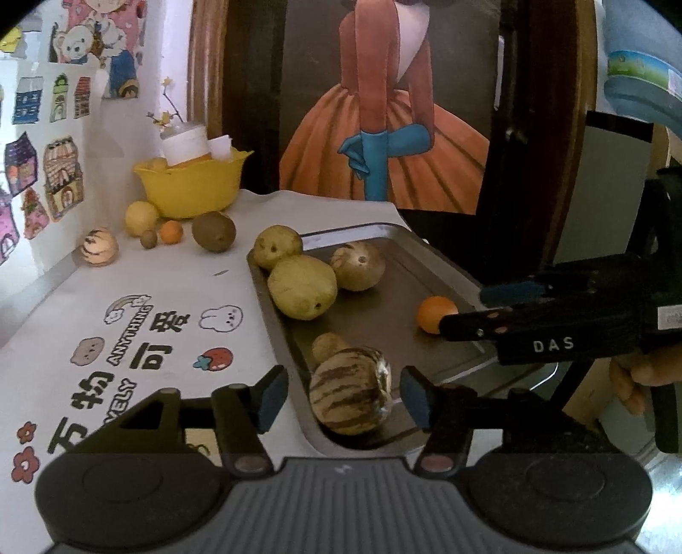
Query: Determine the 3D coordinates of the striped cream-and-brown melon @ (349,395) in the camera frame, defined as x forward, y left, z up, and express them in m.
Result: (0.154, -0.003, -0.050)
